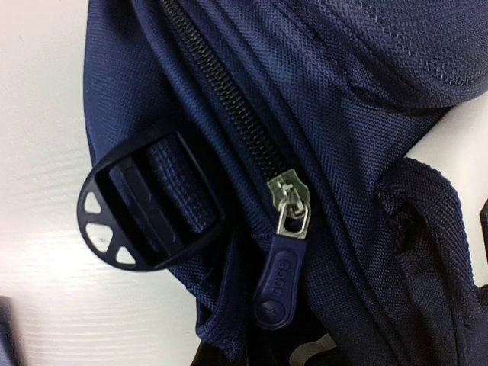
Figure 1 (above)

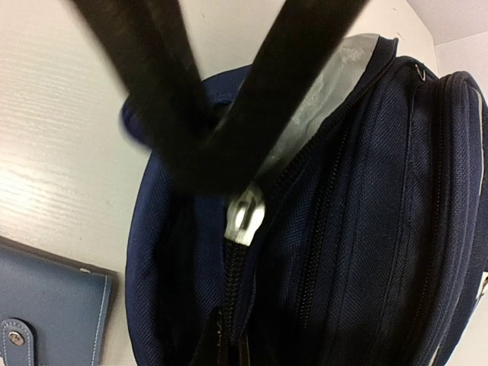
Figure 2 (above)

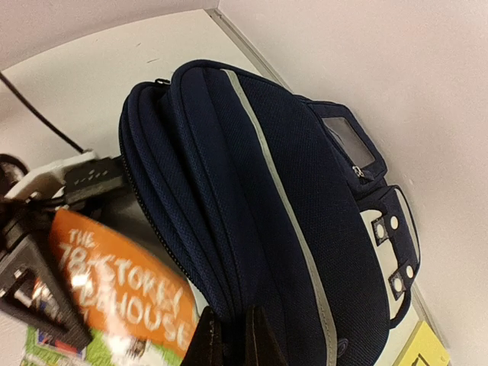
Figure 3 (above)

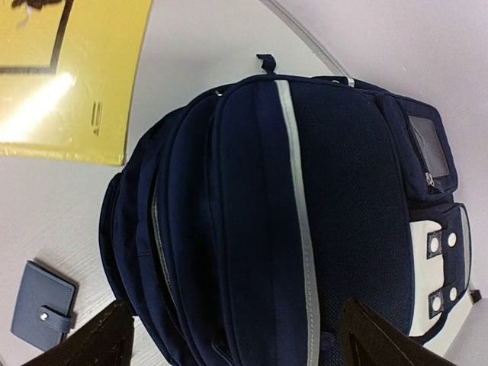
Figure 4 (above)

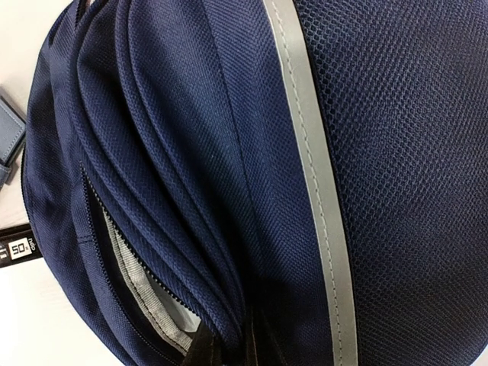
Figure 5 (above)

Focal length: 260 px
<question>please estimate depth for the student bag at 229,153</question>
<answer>Around 7.9 cm.</answer>
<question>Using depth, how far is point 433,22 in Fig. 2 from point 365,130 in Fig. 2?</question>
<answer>About 63.4 cm apart.</answer>
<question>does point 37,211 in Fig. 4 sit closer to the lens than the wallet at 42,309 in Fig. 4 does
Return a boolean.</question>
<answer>false</answer>
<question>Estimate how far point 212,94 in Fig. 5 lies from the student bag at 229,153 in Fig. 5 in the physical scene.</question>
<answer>Looks like 1.8 cm.</answer>
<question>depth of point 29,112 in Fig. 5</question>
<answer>10.1 cm from the camera.</answer>
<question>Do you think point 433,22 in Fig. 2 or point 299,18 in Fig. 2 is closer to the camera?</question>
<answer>Going with point 299,18 in Fig. 2.</answer>
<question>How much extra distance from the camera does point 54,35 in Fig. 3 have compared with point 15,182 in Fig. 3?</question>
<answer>Around 27.0 cm, I think.</answer>
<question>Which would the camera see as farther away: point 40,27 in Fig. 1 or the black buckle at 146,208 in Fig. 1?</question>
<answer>Point 40,27 in Fig. 1 is further.</answer>
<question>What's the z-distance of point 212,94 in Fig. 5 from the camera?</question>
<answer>7.5 cm or so.</answer>
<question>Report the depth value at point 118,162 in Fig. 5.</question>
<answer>6.7 cm, roughly.</answer>
